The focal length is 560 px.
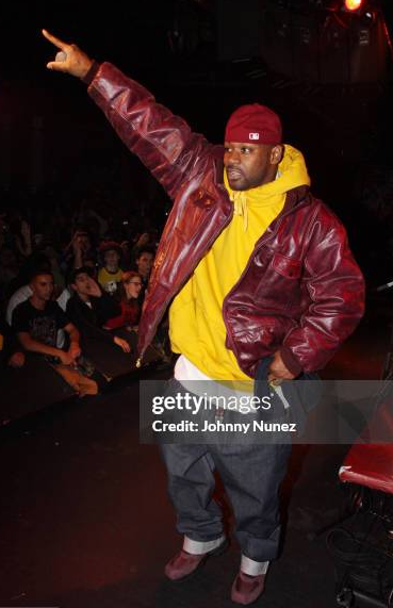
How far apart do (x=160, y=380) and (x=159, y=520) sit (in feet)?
8.99

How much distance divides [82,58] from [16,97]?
12021mm

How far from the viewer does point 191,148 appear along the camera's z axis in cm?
240

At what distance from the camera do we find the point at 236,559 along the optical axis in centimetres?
285

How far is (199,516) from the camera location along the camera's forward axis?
259 cm

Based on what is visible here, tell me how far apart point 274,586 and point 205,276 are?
1.52 meters

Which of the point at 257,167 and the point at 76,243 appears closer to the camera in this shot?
the point at 257,167

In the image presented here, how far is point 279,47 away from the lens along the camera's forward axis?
858cm

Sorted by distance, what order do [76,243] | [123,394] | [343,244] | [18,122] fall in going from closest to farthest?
1. [343,244]
2. [123,394]
3. [76,243]
4. [18,122]

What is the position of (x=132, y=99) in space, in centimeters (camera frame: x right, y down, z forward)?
(-26, -84, 232)

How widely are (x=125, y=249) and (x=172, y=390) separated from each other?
547cm

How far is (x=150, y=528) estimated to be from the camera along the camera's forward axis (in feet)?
10.3

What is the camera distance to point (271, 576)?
2738 mm

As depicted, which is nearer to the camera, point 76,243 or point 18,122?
point 76,243

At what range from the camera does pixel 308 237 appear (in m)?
2.19

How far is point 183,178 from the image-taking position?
2.45 meters

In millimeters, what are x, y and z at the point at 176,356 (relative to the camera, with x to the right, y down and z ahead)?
(-222, 572, 6164)

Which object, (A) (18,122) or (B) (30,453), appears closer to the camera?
(B) (30,453)

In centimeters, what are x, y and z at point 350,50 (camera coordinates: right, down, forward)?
(242, -397, 880)

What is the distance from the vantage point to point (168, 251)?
7.73ft

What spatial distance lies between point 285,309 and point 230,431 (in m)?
0.57

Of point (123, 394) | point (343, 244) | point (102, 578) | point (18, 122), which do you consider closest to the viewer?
point (343, 244)

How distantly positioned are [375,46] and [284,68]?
1429mm
